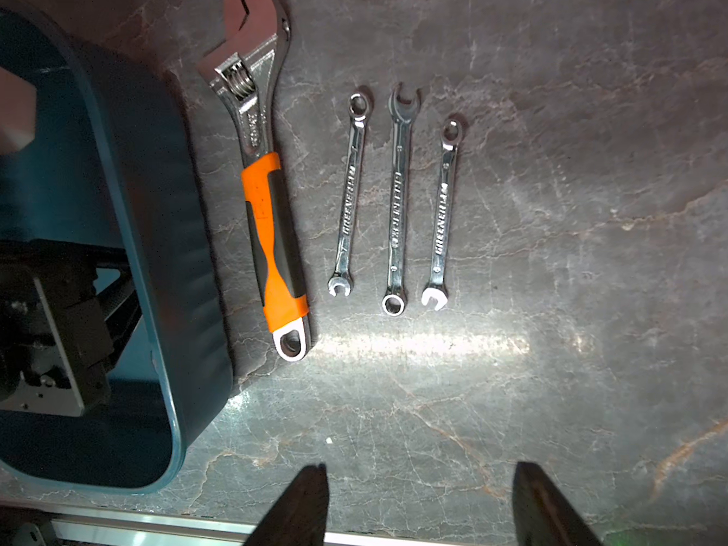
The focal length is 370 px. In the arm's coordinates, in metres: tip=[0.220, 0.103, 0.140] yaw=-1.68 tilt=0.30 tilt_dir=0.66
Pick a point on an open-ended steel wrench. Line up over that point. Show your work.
Open-ended steel wrench: at (434, 293)
Spot straight below the gripper: (463, 313)
Offset right in the picture ≈ -0.018 m
Offset up in the picture ≈ 0.011 m
Picture right, in the arm's axes = (cos(yaw), sin(yaw)) = (cos(-1.68), sin(-1.68)) = (-0.109, -0.994)
Picture up, in the arm's axes = (-sin(yaw), cos(yaw)) = (0.994, -0.109)
Move = offset right × picture right + offset up × picture up = -0.018 × (-0.109, -0.994) + 0.011 × (0.994, -0.109) = (0.013, 0.017) m
Target = tip + move = (0.220, 0.103) + (0.013, 0.017) = (0.233, 0.120) m
Distance to move = √(0.013² + 0.017²) = 0.021 m
Already lined up (within 0.02 m)? 0.021 ≥ 0.02, so no
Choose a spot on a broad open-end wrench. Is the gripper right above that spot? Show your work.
Broad open-end wrench: at (401, 110)
Spot straight below the gripper: (463, 313)
Offset right in the picture ≈ -0.036 m
Offset up in the picture ≈ 0.106 m
Picture right, in the arm's axes = (cos(yaw), sin(yaw)) = (cos(-1.68), sin(-1.68)) = (-0.109, -0.994)
Picture up, in the arm's axes = (-sin(yaw), cos(yaw)) = (0.994, -0.109)
Move = offset right × picture right + offset up × picture up = -0.036 × (-0.109, -0.994) + 0.106 × (0.994, -0.109) = (0.109, 0.024) m
Target = tip + move = (0.220, 0.103) + (0.109, 0.024) = (0.329, 0.127) m
Distance to move = √(0.109² + 0.024²) = 0.112 m
Lined up (within 0.02 m)? 0.112 ≥ 0.02, so no
